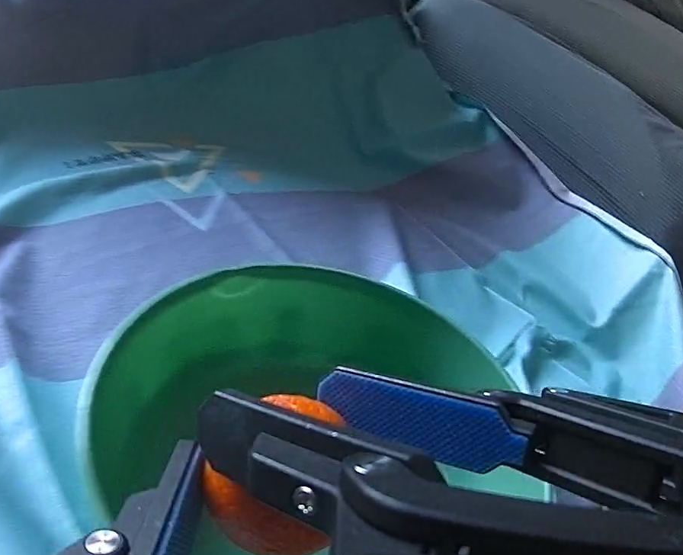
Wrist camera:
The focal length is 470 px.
**Distance from camera to pixel <619, 82> minus distance to pixel <297, 384>: what is it in cm?**
The gap is 38 cm.

**camera to pixel <597, 144> distance pls
Measure in cm.**
That's 60 cm.

**Depth to pixel <420, 49>, please. Measure in cm.**
Roughly 63 cm.

